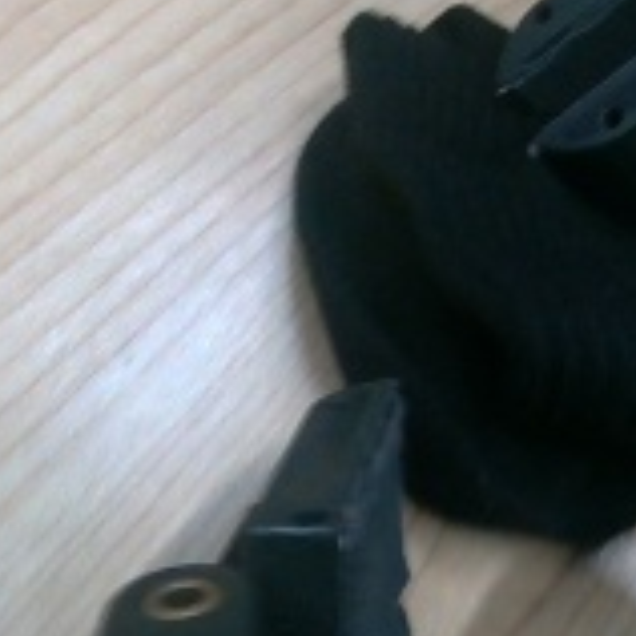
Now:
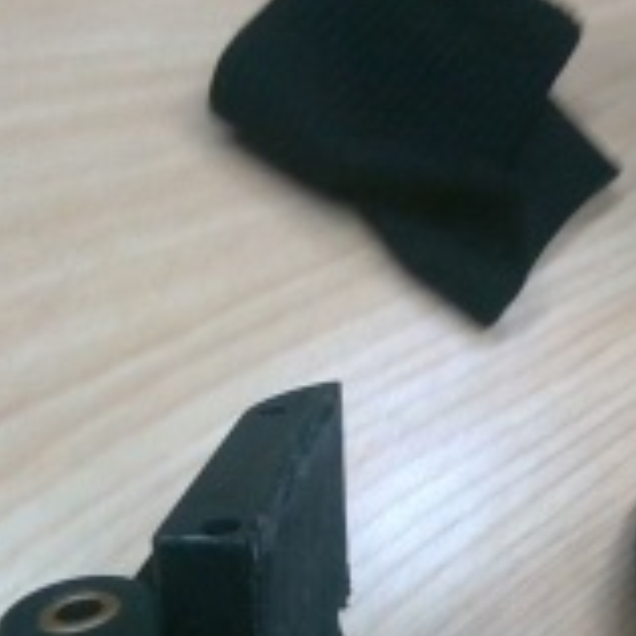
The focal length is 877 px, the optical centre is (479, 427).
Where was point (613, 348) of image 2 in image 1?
out of view
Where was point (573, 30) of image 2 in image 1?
out of view
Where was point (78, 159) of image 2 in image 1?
out of view
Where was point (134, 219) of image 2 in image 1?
out of view
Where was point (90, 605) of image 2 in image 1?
on the gripper
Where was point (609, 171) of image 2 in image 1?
out of view
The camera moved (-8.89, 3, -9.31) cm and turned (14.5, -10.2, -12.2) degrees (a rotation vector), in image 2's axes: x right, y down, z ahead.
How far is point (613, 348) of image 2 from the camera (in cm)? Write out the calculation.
In image 1: out of view, so can't triangulate
Depth by eye ≈ 20.3 cm
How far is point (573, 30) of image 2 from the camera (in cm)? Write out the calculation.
In image 1: out of view, so can't triangulate
Depth by eye ≈ 25.0 cm
